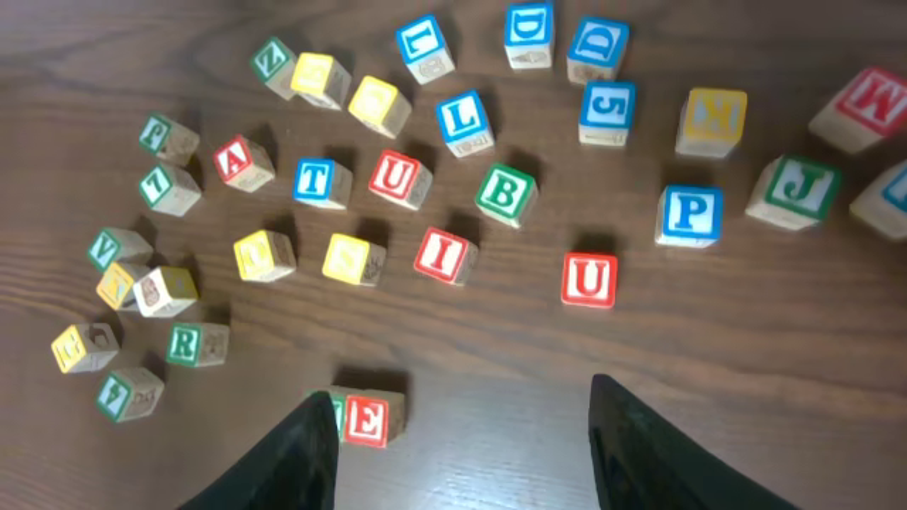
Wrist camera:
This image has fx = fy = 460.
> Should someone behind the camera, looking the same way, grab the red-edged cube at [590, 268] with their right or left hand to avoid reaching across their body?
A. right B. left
A
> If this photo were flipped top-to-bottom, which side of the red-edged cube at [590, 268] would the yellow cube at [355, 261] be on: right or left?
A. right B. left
B
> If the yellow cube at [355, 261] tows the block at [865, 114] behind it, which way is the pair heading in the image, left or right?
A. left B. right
A
